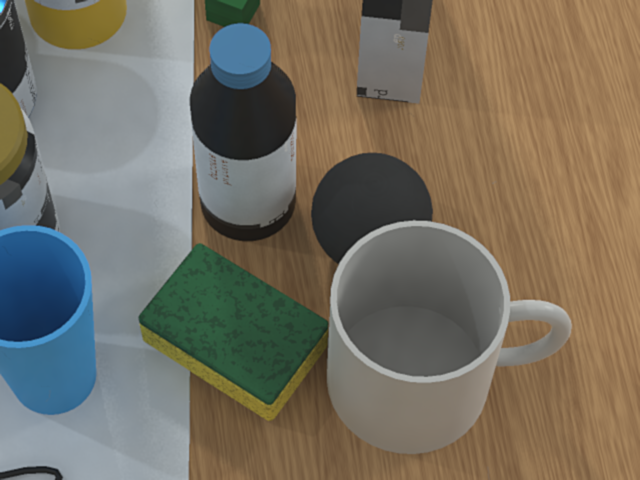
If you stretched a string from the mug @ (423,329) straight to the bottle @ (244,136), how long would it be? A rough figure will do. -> Roughly 0.15 m.
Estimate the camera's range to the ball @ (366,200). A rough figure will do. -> Roughly 0.82 m.
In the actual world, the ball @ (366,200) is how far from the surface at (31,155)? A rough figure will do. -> Roughly 0.18 m.
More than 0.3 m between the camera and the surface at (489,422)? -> Yes.
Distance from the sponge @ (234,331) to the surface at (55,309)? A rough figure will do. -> Roughly 0.09 m.
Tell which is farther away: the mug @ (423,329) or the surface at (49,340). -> The mug @ (423,329).
